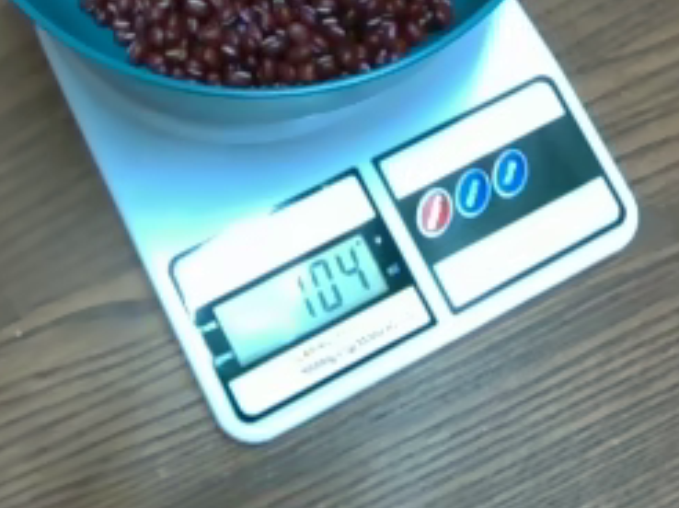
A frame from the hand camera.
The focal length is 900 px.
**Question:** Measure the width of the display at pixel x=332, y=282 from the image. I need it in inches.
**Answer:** 0.8 inches.

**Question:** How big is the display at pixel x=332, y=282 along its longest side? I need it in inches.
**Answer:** 2.1 inches.

